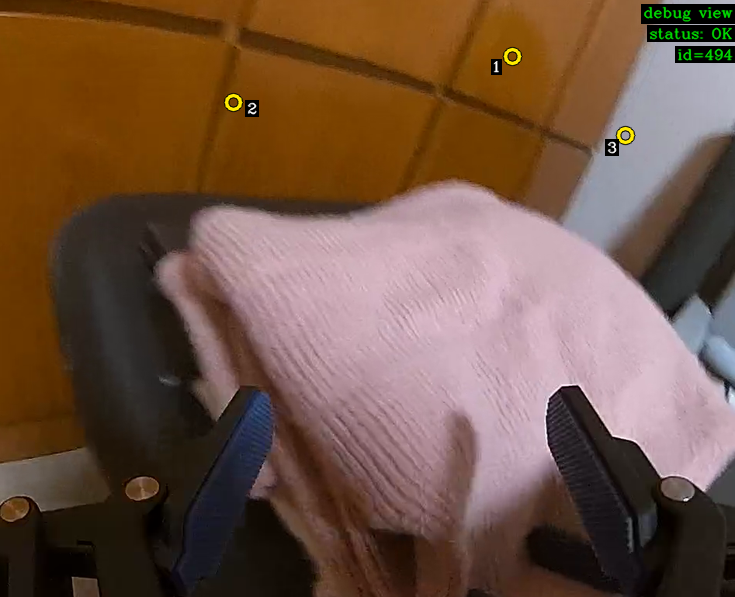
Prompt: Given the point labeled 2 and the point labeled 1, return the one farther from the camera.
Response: the point labeled 1

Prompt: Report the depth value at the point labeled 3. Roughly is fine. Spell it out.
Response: one hundred seventeen centimetres

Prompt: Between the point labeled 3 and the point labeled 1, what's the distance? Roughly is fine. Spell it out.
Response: sixty-four centimetres

